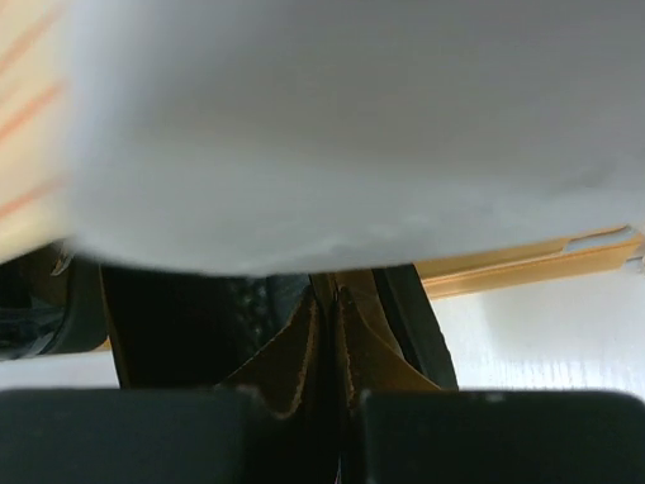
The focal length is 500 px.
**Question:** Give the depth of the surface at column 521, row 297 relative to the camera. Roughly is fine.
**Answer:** The camera is 13 in from the surface at column 521, row 297.

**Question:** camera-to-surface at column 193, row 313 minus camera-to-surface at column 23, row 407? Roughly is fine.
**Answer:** The gap is 6 in.

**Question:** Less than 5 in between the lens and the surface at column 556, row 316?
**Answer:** No

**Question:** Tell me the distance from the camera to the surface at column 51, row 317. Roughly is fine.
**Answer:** The depth is 12 in.

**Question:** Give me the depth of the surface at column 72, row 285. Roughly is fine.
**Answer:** Close to 13 in.

